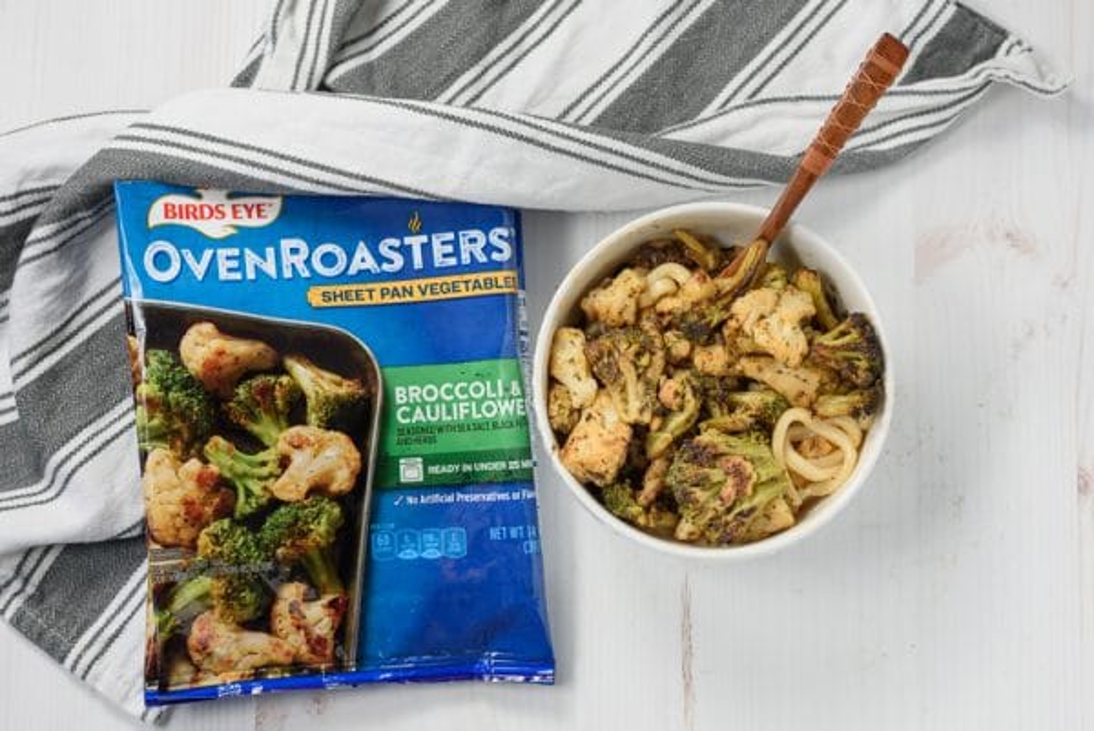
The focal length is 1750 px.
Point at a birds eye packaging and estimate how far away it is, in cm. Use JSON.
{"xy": [330, 442], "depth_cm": 88.5}
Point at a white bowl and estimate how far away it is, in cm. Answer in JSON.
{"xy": [726, 232], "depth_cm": 83.0}
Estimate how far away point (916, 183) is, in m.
0.912
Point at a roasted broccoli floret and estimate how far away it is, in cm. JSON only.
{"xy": [722, 485], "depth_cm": 77.3}
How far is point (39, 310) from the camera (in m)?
0.908
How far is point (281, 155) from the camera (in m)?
0.874
